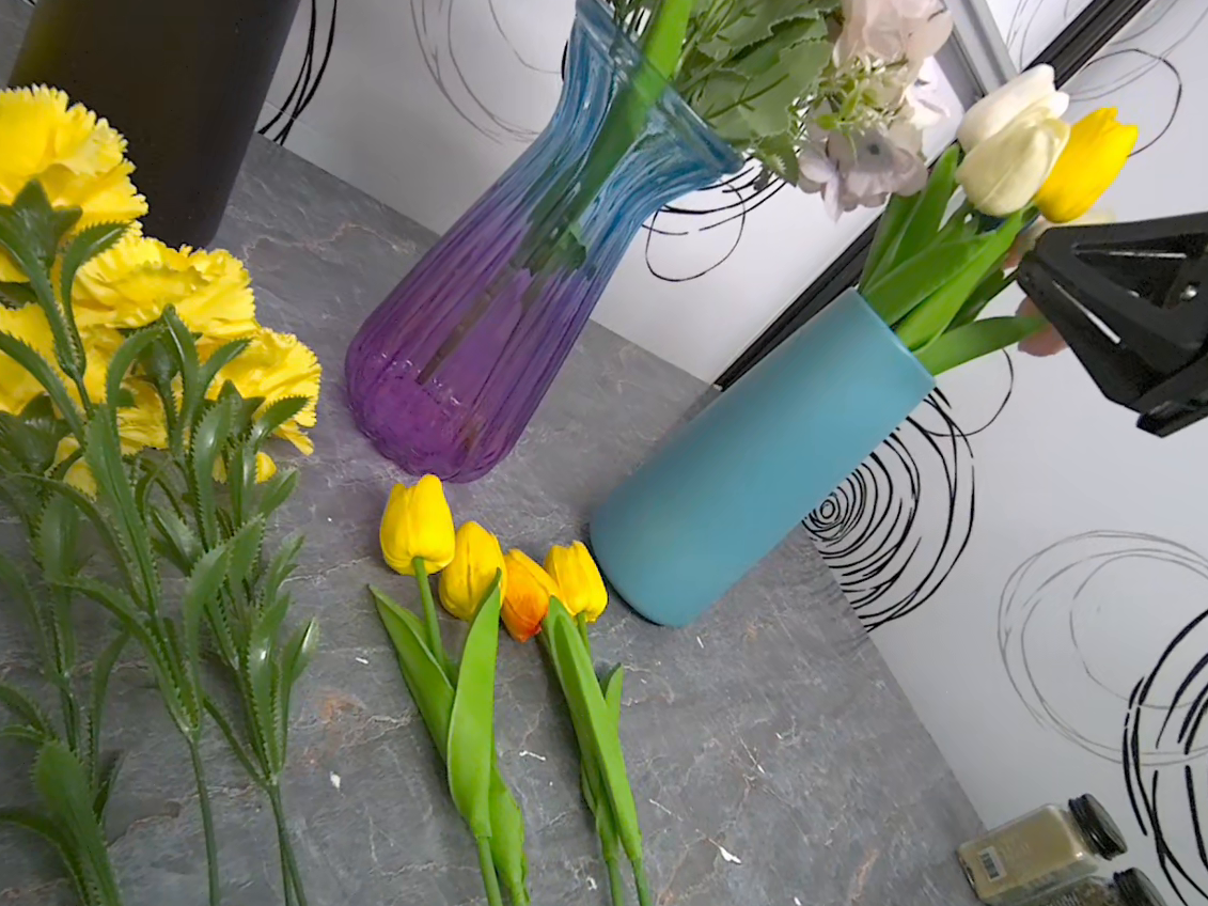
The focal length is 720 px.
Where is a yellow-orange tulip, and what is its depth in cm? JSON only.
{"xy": [470, 576], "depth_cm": 34.8}
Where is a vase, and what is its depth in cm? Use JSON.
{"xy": [463, 344], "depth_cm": 36.6}
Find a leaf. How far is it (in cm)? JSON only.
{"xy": [14, 731], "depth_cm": 20.3}
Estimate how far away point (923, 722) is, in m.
0.769
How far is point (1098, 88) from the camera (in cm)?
75.1
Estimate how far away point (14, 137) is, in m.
0.200
